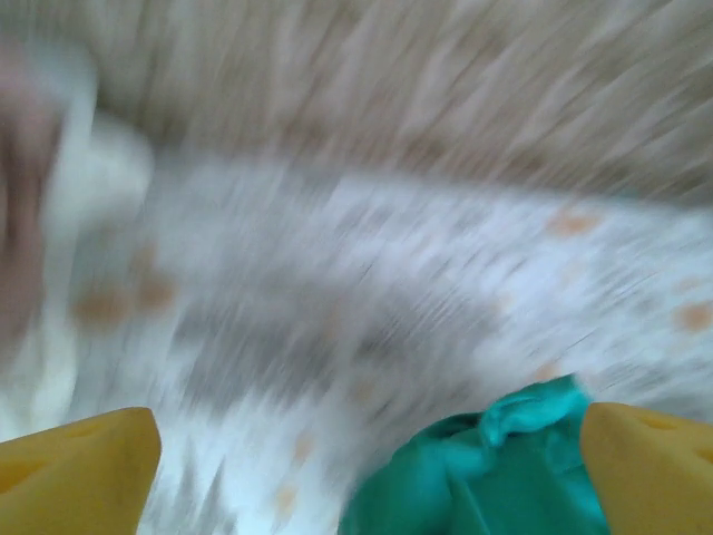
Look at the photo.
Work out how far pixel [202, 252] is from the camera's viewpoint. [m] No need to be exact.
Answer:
~0.38 meters
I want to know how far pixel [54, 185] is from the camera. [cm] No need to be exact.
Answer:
~25 centimeters
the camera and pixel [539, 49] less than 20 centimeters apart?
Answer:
no
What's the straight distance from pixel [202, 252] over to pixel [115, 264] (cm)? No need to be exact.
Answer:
~7 centimeters
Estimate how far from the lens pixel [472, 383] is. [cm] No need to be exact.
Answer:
~39 centimeters
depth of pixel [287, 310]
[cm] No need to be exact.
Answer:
~37 centimeters
